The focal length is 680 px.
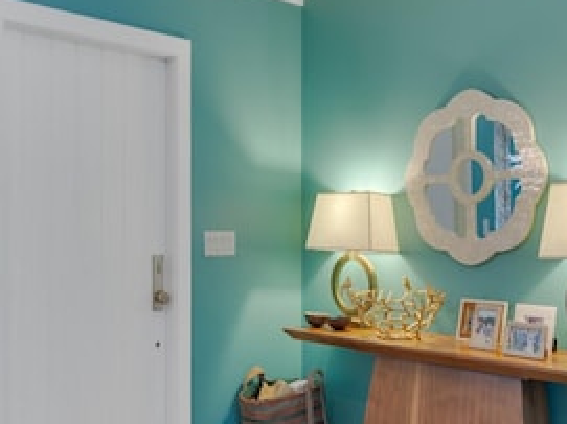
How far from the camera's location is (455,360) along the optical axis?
8.77ft

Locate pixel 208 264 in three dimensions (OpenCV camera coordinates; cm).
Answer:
(-38, 27, 343)

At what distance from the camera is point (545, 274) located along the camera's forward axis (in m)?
2.85

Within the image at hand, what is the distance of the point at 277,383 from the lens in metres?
3.55

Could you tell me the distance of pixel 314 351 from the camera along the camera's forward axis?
150 inches

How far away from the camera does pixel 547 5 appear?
290 centimetres

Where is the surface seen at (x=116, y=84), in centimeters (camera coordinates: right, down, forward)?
(-78, -59, 317)

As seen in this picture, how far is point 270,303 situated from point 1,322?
1473mm

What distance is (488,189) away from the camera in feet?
9.90

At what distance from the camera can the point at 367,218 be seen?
10.7 ft

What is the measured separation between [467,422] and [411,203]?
107cm

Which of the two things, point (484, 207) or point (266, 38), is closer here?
point (484, 207)

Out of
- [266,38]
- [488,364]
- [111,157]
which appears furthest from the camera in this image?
[266,38]

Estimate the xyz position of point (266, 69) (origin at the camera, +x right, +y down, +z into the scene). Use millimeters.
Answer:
(-94, -768, 3744)

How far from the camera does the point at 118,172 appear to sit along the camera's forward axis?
3.17m

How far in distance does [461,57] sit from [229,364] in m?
1.89

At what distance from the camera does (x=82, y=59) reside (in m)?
3.06

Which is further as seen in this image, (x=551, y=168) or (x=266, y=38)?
(x=266, y=38)

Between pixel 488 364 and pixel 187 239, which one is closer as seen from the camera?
pixel 488 364

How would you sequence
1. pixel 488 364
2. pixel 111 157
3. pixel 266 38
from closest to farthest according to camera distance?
pixel 488 364
pixel 111 157
pixel 266 38

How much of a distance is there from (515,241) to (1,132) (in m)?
2.18

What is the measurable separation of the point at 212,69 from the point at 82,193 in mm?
946

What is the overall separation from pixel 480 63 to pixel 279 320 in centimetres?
168
